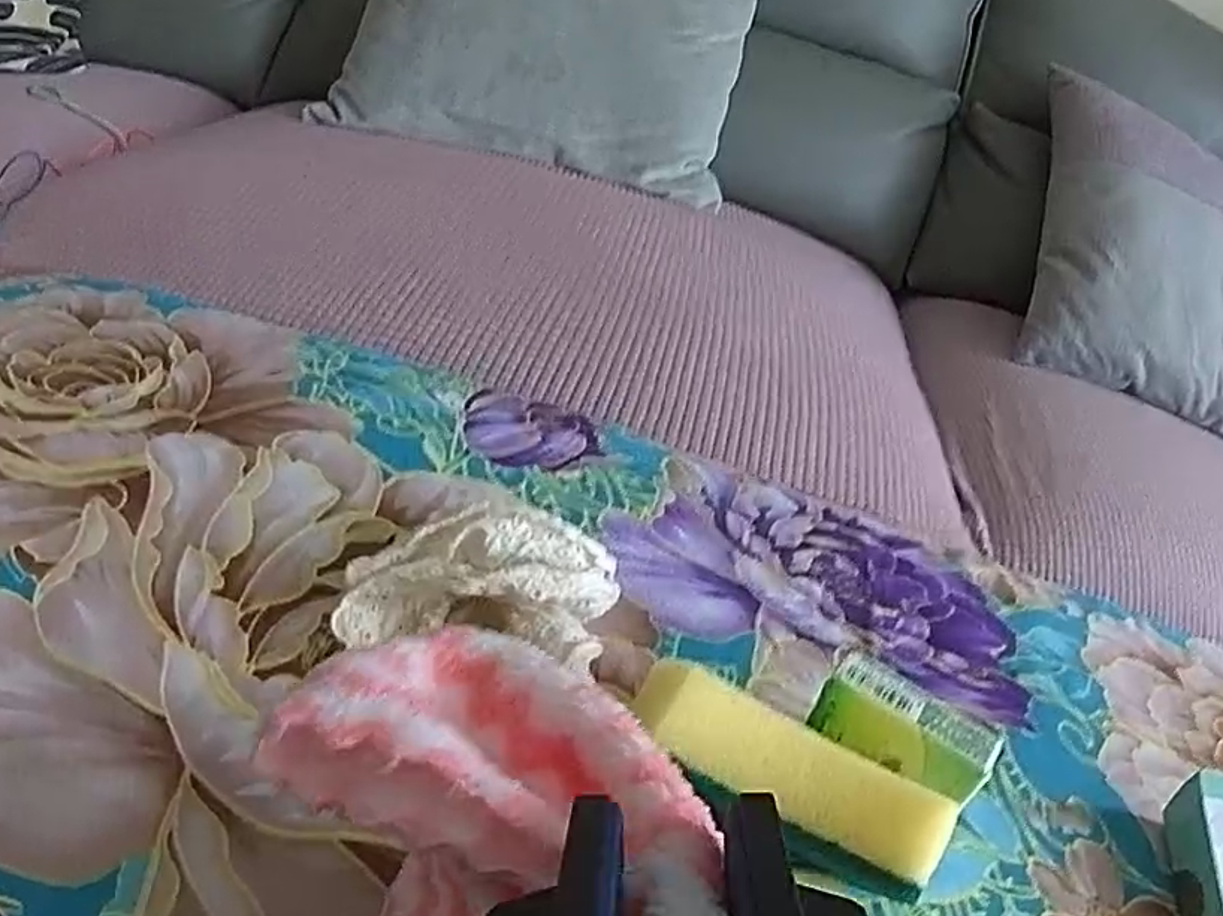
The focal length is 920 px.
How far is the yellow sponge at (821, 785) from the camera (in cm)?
24.6
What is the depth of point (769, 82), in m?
0.88
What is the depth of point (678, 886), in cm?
11.2
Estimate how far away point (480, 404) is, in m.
0.45
